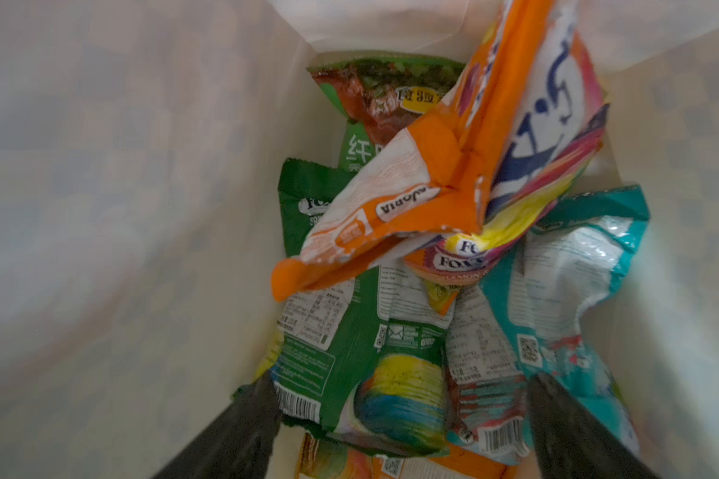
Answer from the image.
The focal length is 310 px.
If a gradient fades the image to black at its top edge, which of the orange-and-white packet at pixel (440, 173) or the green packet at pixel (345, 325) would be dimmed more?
the orange-and-white packet
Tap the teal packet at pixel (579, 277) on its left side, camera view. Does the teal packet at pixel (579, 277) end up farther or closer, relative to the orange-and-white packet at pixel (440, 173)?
farther
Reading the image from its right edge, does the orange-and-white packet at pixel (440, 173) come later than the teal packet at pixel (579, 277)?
yes
